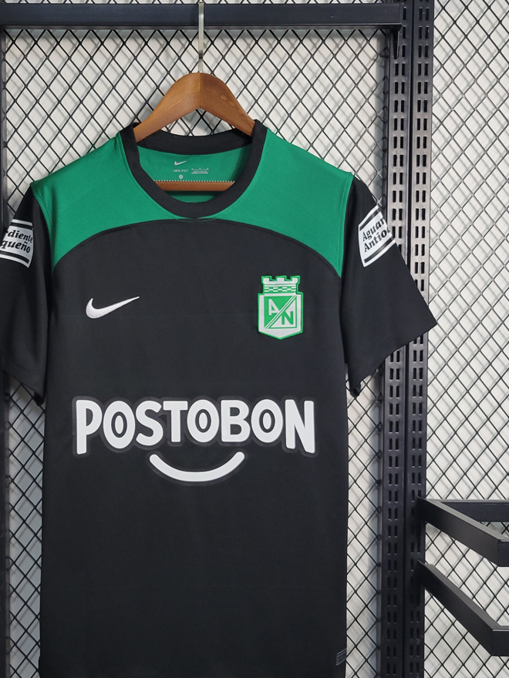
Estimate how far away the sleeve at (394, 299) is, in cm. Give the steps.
Edge pixels: (354, 178), (377, 367)
True size ≈ 25.2 cm
Size in pixels = √((377 - 354)² + (367 - 178)²) = 190 px
Focal length ≈ 830 px
Depth = focal length × true size / size in pixels = 830 × 25.2 / 190 = 110.1 cm
